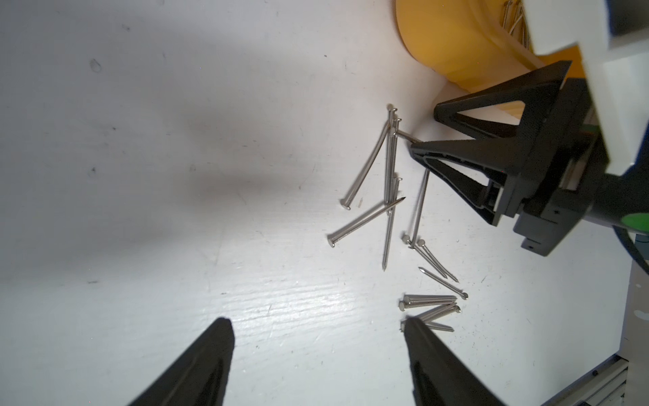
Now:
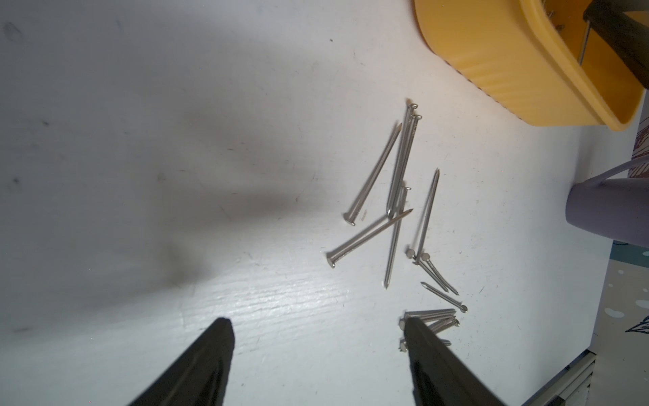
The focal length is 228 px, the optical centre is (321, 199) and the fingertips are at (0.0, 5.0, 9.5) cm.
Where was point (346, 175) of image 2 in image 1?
[342, 167]
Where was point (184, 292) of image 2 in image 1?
[209, 261]
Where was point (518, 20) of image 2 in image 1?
[479, 32]
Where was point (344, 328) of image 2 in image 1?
[346, 305]
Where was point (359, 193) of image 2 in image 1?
[354, 182]
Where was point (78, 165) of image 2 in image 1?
[134, 159]
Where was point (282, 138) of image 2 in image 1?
[286, 136]
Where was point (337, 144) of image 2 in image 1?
[333, 140]
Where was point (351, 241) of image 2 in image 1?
[349, 225]
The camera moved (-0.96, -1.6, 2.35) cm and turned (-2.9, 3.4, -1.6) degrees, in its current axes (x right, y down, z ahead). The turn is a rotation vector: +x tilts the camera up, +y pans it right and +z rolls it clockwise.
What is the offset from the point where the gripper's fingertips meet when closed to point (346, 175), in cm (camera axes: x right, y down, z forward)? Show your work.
Same point in image 1: (342, 167)
Lens distortion: small
Without the rotation = (342, 167) rotated by (2.9, -3.4, 1.6) degrees = (330, 156)
Shift in y = 156 - 175 = -19 px
Pixels from centre = 156 - 199 = -43 px
Depth = (focal length * move down - pixels from centre * move ahead) / shift = (228 * (-1.6) - (-43) * 2.35) / (-19) = (-364.8 - (-101.05)) / (-19) = -263.75 / (-19) = 13.9 cm
Right of the camera = (x - centre x) * depth / focal length = (346 - 321) * 13.9 / 228 = 1.5 cm
Down from the camera = (y - centre y) * depth / focal length = (175 - 199) * 13.9 / 228 = -1.5 cm
Offset = (right, down, depth) - fingertips = (1.5, -1.5, 13.9) - (0.0, 5.0, 9.5) = (1.5, -6.5, 4.4) cm
If I closed now, would that point be between the fingertips? no
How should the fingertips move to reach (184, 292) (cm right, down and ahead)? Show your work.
Same point in image 1: (209, 261)
Lens distortion: small
Without the rotation = (209, 261) rotated by (2.9, -3.4, 1.6) degrees = (192, 247)
Shift in y = 247 - 292 = -45 px
Pixels from centre = 247 - 199 = 48 px
Depth = (focal length * move down - pixels from centre * move ahead) / shift = (228 * (-1.6) - 48 * 2.35) / (-45) = (-364.8 - 112.8) / (-45) = -477.6 / (-45) = 10.6 cm
Right of the camera ~ -6.4 cm
Down from the camera ~ 4.1 cm
Offset = (right, down, depth) - fingertips = (-6.4, 4.1, 10.6) - (0.0, 5.0, 9.5) = (-6.4, -0.9, 1.1) cm
If I closed now, would that point be between the fingertips? no
